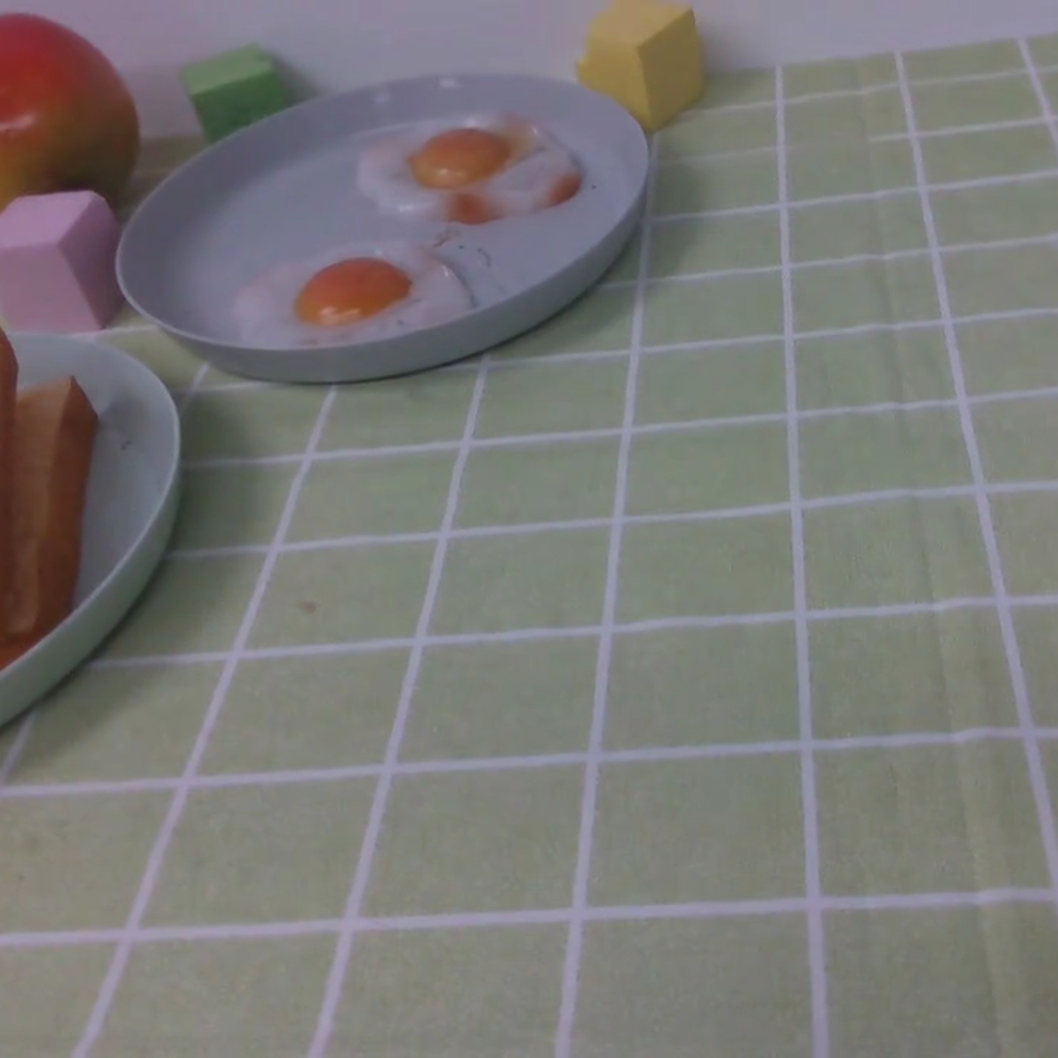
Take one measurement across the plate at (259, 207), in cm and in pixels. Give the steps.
Real size ≈ 18.2 cm
Edges: (122, 287), (648, 174)
Size in pixels = √((648 − 122)² + (287 − 174)²) = 538 px
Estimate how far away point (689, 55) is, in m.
0.516
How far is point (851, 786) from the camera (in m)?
0.284
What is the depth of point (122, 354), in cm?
41.4
